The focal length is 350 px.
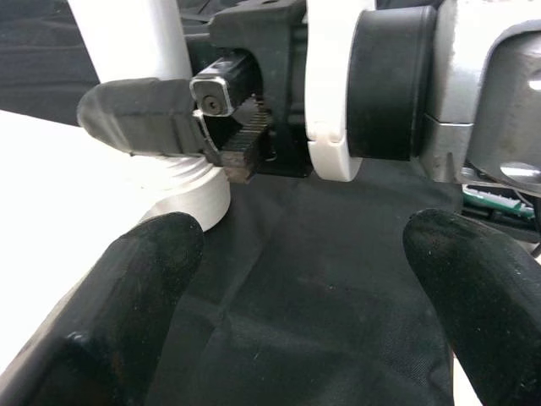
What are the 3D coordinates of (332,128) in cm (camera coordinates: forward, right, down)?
(8.6, 1.5, -1.9)

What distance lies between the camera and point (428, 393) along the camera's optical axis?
12.6 cm

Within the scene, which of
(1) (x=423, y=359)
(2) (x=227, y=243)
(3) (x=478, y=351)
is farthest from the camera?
(2) (x=227, y=243)

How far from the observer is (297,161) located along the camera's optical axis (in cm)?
9.9

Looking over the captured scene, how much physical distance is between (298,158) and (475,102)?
45 millimetres

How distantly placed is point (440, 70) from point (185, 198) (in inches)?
4.53

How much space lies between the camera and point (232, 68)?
87mm

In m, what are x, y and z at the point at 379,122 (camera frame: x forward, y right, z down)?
(0.084, 0.026, -0.020)

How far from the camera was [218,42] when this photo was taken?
93 millimetres

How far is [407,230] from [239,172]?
49 millimetres

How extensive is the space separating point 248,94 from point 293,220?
0.10 m

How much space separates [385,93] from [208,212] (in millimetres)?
112

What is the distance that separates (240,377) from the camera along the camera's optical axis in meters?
0.13

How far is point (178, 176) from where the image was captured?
148 millimetres

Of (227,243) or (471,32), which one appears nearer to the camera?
(471,32)

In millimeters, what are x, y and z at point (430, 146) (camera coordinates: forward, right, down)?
(88, 41, -15)

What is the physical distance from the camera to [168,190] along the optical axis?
15.2 centimetres

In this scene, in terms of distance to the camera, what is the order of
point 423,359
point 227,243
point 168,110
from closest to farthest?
1. point 168,110
2. point 423,359
3. point 227,243

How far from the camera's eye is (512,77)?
0.238ft

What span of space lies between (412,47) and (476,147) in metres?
0.03

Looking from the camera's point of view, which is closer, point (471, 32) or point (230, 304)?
point (471, 32)

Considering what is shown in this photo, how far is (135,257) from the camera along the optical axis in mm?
69

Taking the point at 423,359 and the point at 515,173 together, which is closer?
the point at 515,173
